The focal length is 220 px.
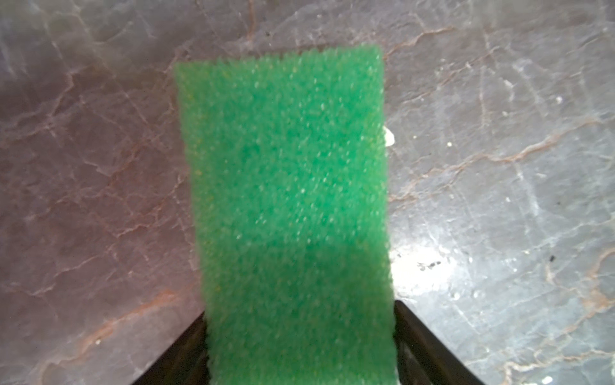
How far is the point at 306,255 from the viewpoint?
9.1cm

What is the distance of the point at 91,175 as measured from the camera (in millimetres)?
93

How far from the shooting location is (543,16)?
0.09 m

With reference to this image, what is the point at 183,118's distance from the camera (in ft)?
0.30

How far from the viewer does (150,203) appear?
3.70 inches

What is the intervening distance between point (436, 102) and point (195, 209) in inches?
4.32

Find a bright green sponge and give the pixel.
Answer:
(286, 186)

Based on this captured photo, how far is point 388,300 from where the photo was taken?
0.313ft

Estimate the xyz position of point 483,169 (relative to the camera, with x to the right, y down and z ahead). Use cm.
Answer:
(7.5, -0.8, 9.1)

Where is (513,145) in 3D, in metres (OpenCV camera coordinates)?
(0.087, -0.018, 0.090)

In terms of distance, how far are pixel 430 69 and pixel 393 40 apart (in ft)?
0.06

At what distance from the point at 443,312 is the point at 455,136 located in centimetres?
7.3

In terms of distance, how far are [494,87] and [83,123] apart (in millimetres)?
172

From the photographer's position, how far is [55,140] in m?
0.09

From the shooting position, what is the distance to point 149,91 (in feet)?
0.29
